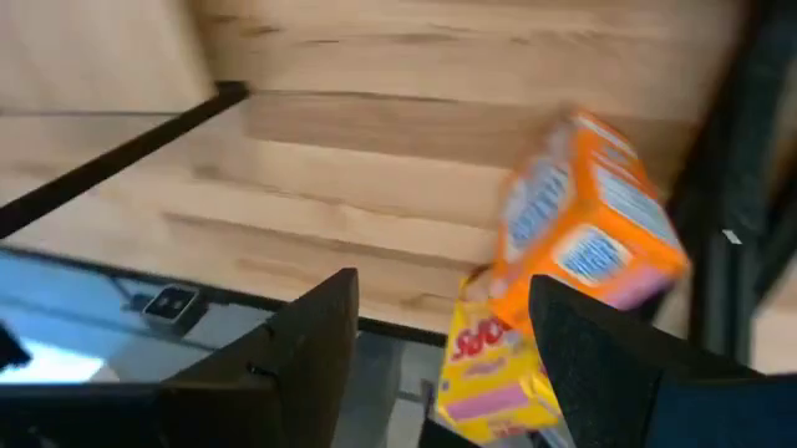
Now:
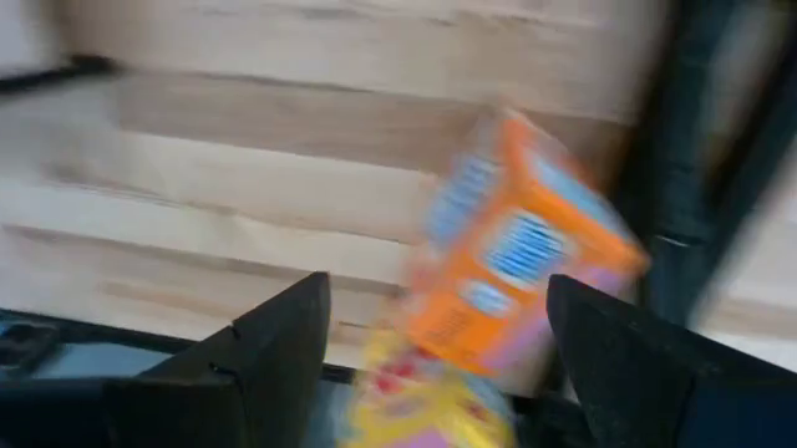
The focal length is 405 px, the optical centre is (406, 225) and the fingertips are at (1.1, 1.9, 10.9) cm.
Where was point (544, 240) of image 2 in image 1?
[607, 250]
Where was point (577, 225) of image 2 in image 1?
[634, 239]
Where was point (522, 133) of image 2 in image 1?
[593, 145]
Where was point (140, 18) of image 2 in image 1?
[269, 51]
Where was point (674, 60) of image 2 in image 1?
[745, 70]
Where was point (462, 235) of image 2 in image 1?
[538, 236]
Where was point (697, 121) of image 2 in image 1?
[769, 125]
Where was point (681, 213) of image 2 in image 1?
[743, 213]
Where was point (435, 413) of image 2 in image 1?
[513, 373]
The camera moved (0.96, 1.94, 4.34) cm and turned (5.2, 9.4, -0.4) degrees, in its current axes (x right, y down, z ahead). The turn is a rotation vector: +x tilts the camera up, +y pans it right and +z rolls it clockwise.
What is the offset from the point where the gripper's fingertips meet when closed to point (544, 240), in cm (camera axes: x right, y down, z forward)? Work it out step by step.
Match in image 1: (607, 250)
Lens distortion: small
With the camera's turn undone = (607, 250) rotated by (-5.2, -9.4, 0.4) degrees = (531, 286)
Shift in y = 286 − 240 = 46 px
Pixels from centre = 286 − 225 = 61 px
Depth = (focal length × move down − pixels from centre × move ahead) ÷ shift = (405 × 1.94 − 61 × 4.34) ÷ 46 = (785.7 − 264.74) ÷ 46 = 520.96 ÷ 46 = 11.3 cm
Right of the camera = (x − centre x) × depth ÷ focal length = (544 − 406) × 11.3 ÷ 405 = 3.9 cm
Down from the camera = (y − centre y) × depth ÷ focal length = (240 − 225) × 11.3 ÷ 405 = 0.4 cm
From the fingertips = (right, down, depth) − fingertips = (3.9, 0.4, 11.3) − (1.1, 1.9, 10.9) = (2.8, -1.5, 0.4) cm
If I closed now, would that point be between the fingertips? maybe
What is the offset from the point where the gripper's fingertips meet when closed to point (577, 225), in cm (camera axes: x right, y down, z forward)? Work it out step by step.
Match in image 1: (634, 239)
Lens distortion: small
With the camera's turn undone = (634, 239) rotated by (-5.2, -9.4, 0.4) degrees = (554, 275)
Shift in y = 275 − 225 = 50 px
Pixels from centre = 275 − 225 = 50 px
Depth = (focal length × move down − pixels from centre × move ahead) ÷ shift = (405 × 1.94 − 50 × 4.34) ÷ 50 = (785.7 − 217) ÷ 50 = 568.7 ÷ 50 = 11.4 cm
Right of the camera = (x − centre x) × depth ÷ focal length = (577 − 406) × 11.4 ÷ 405 = 4.8 cm
Down from the camera = (y − centre y) × depth ÷ focal length = (225 − 225) × 11.4 ÷ 405 = 0.0 cm
From the fingertips = (right, down, depth) − fingertips = (4.8, 0.0, 11.4) − (1.1, 1.9, 10.9) = (3.7, -1.9, 0.5) cm
If I closed now, would that point be between the fingertips? maybe
